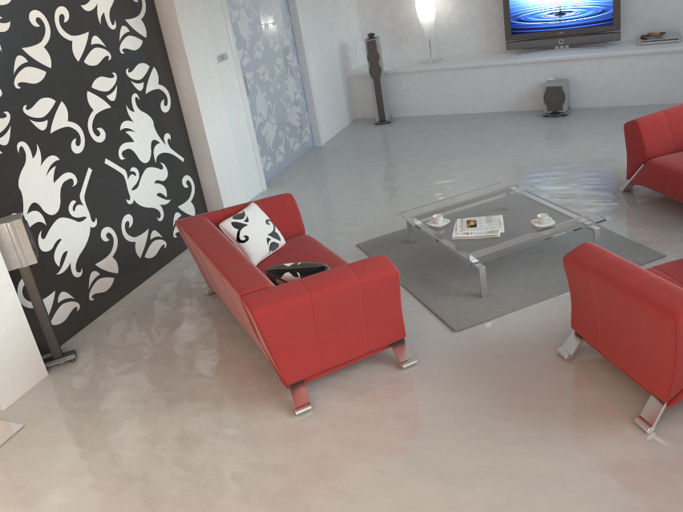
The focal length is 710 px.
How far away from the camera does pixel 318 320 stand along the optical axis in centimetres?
405

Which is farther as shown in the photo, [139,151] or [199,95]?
[199,95]

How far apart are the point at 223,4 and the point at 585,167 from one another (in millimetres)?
3870

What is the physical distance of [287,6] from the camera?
8260 mm

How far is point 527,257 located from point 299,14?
4.52 meters

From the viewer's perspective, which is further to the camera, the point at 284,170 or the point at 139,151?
the point at 284,170

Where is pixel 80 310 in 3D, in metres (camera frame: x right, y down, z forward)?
(-2.01, 0.42, 5.46)

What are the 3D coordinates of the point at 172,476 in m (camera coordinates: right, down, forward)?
(-0.89, 1.17, 3.79)

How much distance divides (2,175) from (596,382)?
13.1 feet

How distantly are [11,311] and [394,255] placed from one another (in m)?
2.84

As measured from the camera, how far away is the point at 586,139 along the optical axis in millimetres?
7575

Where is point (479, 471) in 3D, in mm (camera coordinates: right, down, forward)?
(668, 1041, 3470)

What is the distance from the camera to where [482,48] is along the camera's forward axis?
9.37 meters

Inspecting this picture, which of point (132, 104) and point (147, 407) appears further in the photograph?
point (132, 104)

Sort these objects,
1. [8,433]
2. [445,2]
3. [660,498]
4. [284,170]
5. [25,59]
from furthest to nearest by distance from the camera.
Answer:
[445,2] → [284,170] → [25,59] → [8,433] → [660,498]

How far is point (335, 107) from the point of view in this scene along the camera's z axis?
30.6 ft

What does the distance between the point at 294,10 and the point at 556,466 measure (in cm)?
642

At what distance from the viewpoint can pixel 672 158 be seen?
5629 millimetres

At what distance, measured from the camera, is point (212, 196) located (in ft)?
22.2

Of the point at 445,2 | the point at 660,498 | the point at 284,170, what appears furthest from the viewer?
the point at 445,2

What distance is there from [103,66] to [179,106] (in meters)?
0.96

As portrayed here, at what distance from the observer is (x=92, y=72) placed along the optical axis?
5.45 meters

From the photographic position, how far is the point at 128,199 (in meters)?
5.88
